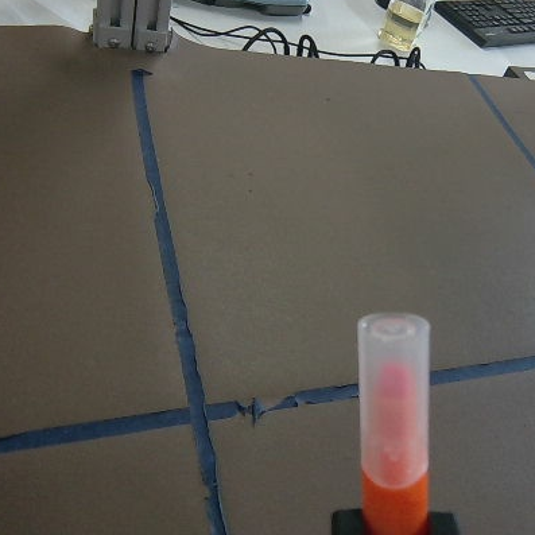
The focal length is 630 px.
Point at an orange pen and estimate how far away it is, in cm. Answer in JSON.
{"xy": [392, 338], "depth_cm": 14.0}
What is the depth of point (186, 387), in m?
0.369
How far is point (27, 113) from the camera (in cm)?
49.5
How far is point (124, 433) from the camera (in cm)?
33.9
